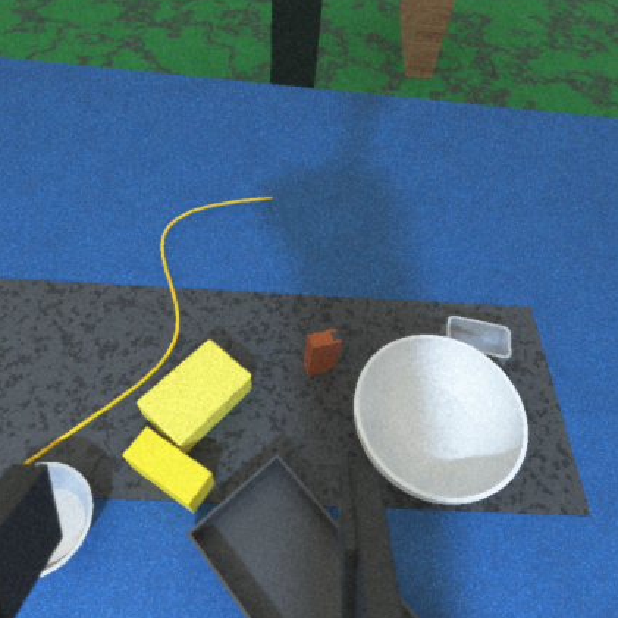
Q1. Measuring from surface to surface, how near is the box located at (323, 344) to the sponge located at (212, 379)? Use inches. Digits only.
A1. 2.4

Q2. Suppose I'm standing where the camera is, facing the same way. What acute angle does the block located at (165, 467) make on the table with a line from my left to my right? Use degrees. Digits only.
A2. 32

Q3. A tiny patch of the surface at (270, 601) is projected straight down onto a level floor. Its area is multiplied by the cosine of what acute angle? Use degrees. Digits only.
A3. 0

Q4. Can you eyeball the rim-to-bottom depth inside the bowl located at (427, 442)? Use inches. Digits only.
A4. 2.0

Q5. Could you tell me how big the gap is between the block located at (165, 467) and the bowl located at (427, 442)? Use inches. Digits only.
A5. 5.2

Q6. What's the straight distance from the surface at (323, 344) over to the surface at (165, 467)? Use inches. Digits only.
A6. 7.1

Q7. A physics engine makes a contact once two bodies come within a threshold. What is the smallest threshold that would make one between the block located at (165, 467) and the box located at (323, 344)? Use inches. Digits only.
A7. 5.6

